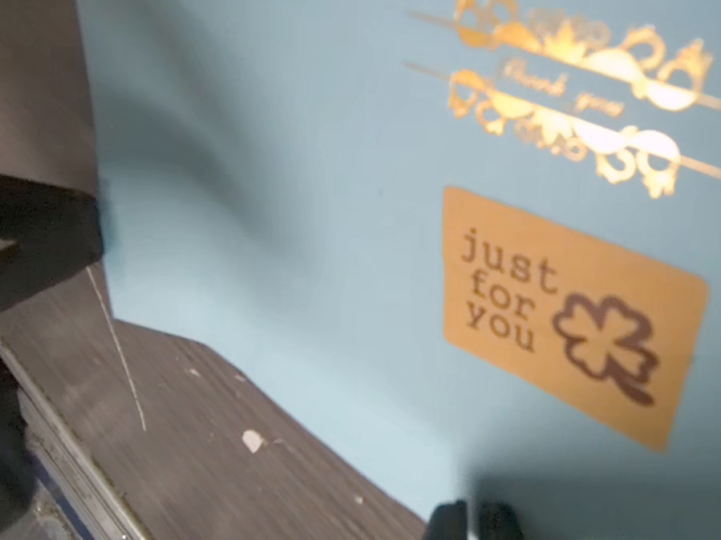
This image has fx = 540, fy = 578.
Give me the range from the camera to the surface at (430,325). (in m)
The surface at (430,325) sits about 0.09 m away.
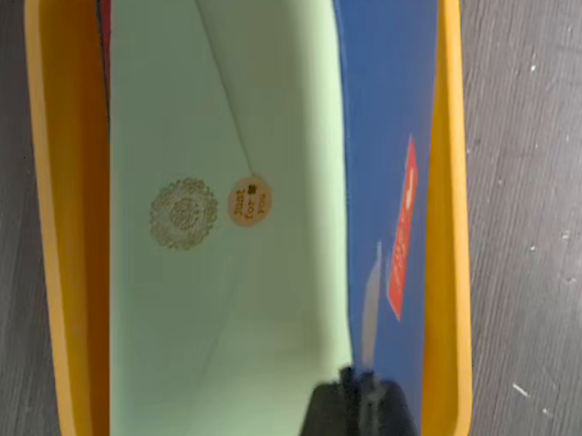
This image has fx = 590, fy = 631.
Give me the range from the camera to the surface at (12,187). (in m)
The surface at (12,187) sits about 0.31 m away.
